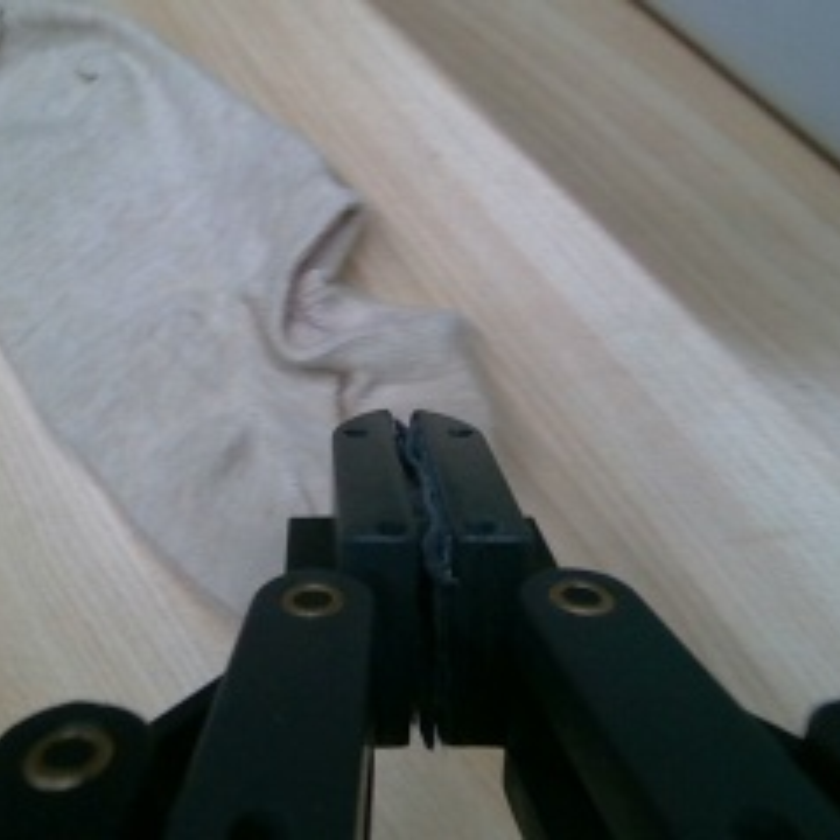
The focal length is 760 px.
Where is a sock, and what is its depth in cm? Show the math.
Pixel: (141, 299)
Edge pixels: (28, 396), (312, 153)
Apparent size = √((312 − 28)² + (396 − 153)²) = 374 px
True size ≈ 9.0 cm
Depth = focal length × true size / apparent size = 760 × 9.0 / 374 = 18.3 cm
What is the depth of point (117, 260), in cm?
18.7
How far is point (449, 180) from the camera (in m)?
0.178
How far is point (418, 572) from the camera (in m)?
0.067
